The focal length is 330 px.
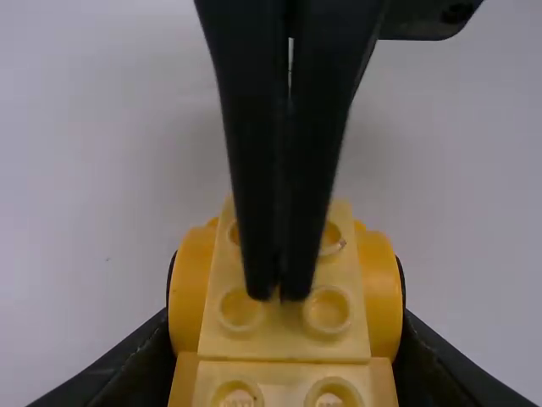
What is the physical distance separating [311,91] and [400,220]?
9.5 centimetres

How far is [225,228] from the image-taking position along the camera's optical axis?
7.6 cm

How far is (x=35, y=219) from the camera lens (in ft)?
0.434

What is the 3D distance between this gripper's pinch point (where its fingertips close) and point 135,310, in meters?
0.050

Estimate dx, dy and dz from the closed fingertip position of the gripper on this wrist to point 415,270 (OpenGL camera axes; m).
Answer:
(0.047, 0.012, -0.020)

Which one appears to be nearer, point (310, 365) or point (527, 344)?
point (310, 365)

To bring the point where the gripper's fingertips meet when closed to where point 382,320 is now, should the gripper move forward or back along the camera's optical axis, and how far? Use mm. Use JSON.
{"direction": "back", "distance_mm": 21}

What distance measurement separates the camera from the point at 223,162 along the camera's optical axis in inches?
5.84

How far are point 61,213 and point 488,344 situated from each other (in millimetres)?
161

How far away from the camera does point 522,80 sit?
18.0 centimetres

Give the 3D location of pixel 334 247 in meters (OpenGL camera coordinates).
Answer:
(0.012, -0.009, -0.072)

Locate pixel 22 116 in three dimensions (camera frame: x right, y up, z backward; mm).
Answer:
(-134, 47, -172)

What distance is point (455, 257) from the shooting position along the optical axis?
0.118 metres

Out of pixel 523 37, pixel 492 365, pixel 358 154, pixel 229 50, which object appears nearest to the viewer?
pixel 229 50

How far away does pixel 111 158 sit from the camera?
151 millimetres

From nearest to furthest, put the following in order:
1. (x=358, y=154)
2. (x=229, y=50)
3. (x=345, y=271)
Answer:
(x=229, y=50) → (x=345, y=271) → (x=358, y=154)

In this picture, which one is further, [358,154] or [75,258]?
[358,154]

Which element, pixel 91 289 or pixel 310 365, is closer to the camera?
pixel 310 365

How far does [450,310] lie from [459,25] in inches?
3.44

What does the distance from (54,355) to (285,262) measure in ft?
0.305

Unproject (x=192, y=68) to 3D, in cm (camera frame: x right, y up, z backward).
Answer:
(-5.1, 8.2, -19.4)

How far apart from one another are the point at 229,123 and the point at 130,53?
0.652ft

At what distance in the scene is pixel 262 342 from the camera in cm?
6.1

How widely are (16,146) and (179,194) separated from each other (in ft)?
0.298

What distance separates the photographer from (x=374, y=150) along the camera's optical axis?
0.150 metres

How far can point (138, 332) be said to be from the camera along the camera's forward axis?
2.86 inches

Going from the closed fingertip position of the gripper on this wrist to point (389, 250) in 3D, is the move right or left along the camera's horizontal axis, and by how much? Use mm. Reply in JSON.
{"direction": "right", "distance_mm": 27}
